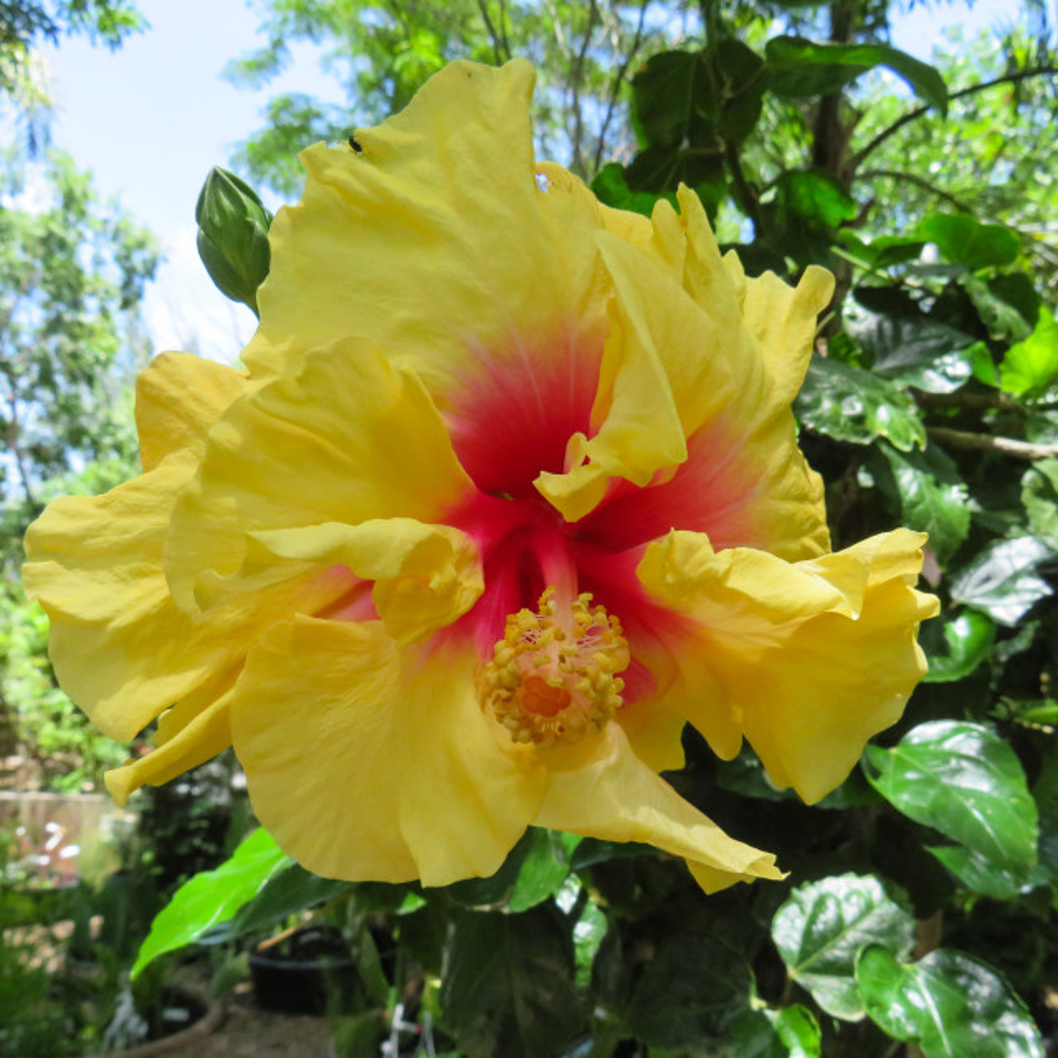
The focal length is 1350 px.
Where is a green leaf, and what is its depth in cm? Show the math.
Position in the image: (946, 1005)
Edges: (857, 974), (1042, 1042)
Apparent span = √((1042 - 857)² + (1042 - 974)²) = 197 px
Physical span ≈ 4.8 cm
Depth = focal length · physical span / apparent span = 1350 · 4.8 / 197 = 32.9 cm
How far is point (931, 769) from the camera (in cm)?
34.1
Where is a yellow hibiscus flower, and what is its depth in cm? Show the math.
Position in the image: (481, 524)
Edges: (32, 538), (918, 538)
Apparent span = 918 - 32 = 886 px
Physical span ≈ 14.4 cm
Depth = focal length · physical span / apparent span = 1350 · 14.4 / 886 = 21.9 cm
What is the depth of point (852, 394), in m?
0.353
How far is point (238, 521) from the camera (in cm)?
20.4
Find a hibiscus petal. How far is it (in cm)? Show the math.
Position in the image: (438, 242)
Edges: (260, 305), (581, 185)
Apparent span = √((581 - 260)² + (305 - 185)²) = 343 px
Physical span ≈ 5.5 cm
Depth = focal length · physical span / apparent span = 1350 · 5.5 / 343 = 21.6 cm
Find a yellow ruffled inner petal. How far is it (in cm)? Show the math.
Position in the image: (377, 757)
Edges: (245, 671), (513, 843)
Apparent span = √((513 - 245)² + (843 - 671)²) = 318 px
Physical span ≈ 5.1 cm
Depth = focal length · physical span / apparent span = 1350 · 5.1 / 318 = 21.7 cm
